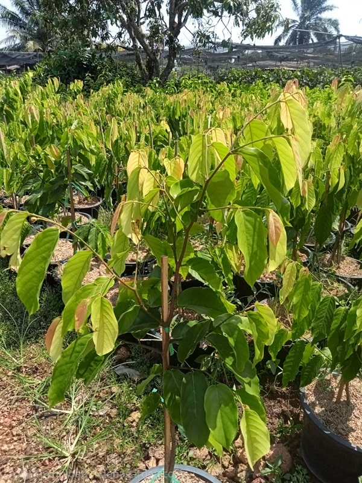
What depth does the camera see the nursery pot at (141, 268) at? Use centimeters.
Looks like 347.9 centimeters.

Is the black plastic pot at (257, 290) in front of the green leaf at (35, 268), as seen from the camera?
no

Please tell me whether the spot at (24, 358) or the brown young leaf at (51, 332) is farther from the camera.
The more distant is the spot at (24, 358).

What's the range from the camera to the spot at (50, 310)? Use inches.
It's roughly 136.8 inches from the lens.

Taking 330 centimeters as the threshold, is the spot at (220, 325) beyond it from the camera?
no

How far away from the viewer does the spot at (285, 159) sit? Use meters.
1.857 meters or so.

